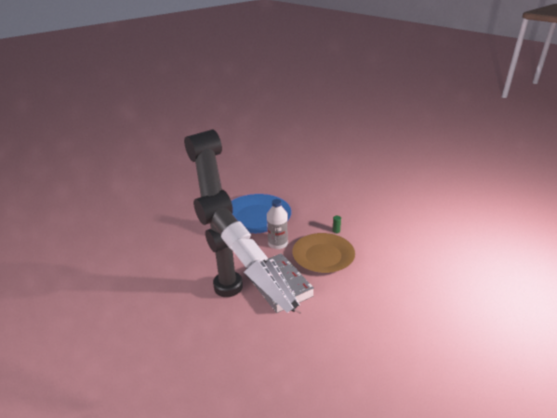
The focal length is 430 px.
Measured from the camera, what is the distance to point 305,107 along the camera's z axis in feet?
8.272

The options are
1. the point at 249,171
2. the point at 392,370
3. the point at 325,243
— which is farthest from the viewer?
the point at 249,171

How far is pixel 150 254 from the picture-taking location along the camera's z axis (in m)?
1.424

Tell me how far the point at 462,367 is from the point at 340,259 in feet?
1.547

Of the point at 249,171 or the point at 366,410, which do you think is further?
the point at 249,171

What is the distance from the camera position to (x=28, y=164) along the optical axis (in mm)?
2001

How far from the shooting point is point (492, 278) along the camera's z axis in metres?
1.293

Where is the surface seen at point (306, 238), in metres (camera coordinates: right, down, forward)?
(0.094, 0.101, 1.451)

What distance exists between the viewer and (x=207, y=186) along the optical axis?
39.81 inches

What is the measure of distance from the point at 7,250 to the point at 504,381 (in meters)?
1.550

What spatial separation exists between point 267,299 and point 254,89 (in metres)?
1.901

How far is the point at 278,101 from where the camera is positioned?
2612 millimetres

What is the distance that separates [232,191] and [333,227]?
48.1 cm

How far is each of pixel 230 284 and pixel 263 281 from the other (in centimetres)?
35.1

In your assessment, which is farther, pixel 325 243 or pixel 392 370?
pixel 325 243

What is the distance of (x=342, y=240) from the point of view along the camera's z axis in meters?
1.438

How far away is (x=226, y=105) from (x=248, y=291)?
159.1cm

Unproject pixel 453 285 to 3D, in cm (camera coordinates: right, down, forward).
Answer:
(51.7, 22.6, 127.3)

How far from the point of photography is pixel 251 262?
0.931 meters

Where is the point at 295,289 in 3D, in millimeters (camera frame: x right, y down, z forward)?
(48, 232, 1226)

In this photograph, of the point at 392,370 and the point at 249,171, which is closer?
the point at 392,370

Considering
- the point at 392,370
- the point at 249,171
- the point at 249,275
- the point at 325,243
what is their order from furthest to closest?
the point at 249,171 → the point at 325,243 → the point at 392,370 → the point at 249,275

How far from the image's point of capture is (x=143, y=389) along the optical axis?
1006 millimetres
